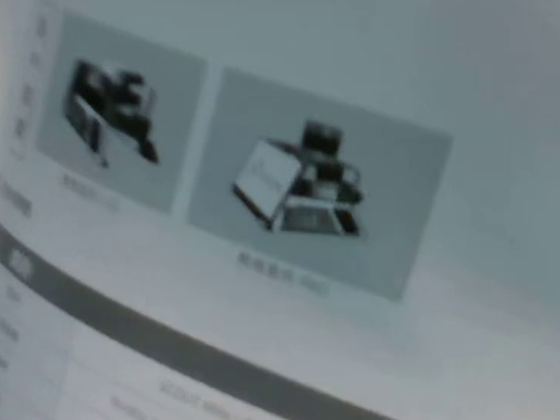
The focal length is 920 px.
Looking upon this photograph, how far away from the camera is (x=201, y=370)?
209 millimetres

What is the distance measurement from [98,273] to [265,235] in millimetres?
45

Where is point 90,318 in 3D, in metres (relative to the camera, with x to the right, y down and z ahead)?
(-0.045, 0.026, 0.221)

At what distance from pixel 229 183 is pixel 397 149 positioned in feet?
0.128

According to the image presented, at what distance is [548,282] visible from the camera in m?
0.176

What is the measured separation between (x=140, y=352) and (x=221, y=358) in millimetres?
21

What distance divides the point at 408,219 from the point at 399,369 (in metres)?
0.031

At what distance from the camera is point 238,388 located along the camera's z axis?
20.6 cm

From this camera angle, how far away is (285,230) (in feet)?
0.651

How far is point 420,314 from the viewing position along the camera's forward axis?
0.188 meters

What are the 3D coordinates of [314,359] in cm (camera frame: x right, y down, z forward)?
(0.7, 3.2, 19.8)

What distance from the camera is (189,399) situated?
21.1 cm

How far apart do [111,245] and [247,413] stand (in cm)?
5.0

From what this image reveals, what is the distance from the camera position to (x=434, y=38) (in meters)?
0.182

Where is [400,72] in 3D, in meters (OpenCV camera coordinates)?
(0.024, -0.028, 0.186)

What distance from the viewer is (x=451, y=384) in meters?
0.184

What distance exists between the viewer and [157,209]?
21.3cm

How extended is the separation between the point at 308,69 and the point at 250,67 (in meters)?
0.014
